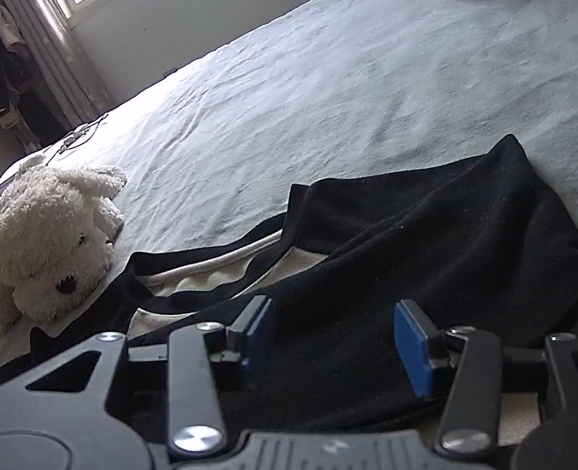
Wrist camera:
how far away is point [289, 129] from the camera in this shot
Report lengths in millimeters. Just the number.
466
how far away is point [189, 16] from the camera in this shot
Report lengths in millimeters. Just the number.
2138
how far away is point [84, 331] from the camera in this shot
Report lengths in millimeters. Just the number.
331
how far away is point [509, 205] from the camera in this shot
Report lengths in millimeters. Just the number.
201
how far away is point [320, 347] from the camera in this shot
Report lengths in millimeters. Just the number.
190
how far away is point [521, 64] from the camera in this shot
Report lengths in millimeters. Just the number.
337
